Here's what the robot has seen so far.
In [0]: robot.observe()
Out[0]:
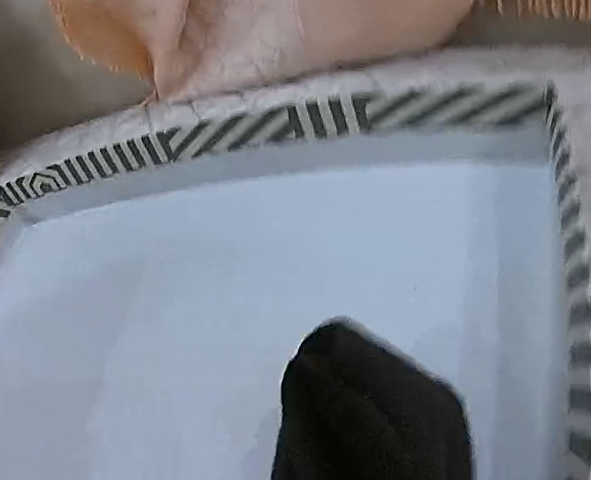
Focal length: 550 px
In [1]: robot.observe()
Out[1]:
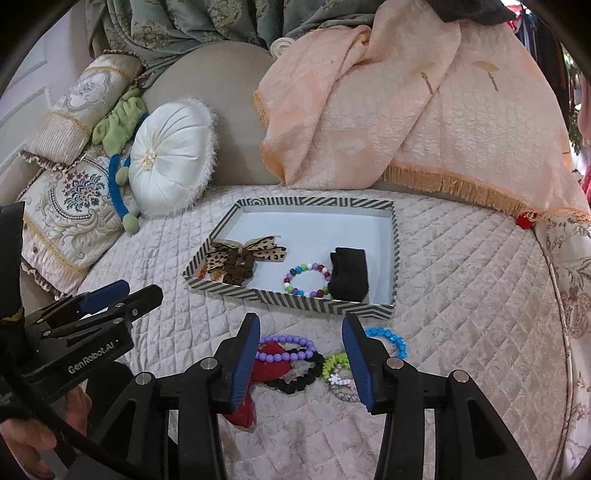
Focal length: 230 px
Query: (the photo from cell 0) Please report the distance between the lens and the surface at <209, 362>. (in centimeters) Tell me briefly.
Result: It's 19.8 cm away.
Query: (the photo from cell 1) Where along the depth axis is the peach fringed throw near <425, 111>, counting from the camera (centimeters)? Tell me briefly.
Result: Roughly 31.8 cm from the viewpoint.
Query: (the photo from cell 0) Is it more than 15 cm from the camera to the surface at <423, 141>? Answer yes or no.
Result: yes
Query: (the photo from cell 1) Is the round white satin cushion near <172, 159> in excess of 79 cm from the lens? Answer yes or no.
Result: no
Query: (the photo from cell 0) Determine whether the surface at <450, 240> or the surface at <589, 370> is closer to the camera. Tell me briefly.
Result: That would be the surface at <589, 370>.
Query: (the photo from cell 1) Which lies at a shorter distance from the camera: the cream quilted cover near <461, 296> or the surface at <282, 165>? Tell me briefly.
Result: The cream quilted cover near <461, 296>, it seems.
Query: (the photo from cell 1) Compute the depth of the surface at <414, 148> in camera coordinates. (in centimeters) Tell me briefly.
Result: The surface at <414, 148> sits about 37.1 cm away.
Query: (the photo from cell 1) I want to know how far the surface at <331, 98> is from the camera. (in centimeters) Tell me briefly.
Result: 40.3 cm.
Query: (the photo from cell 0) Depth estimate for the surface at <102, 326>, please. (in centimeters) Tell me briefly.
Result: About 23.8 cm.
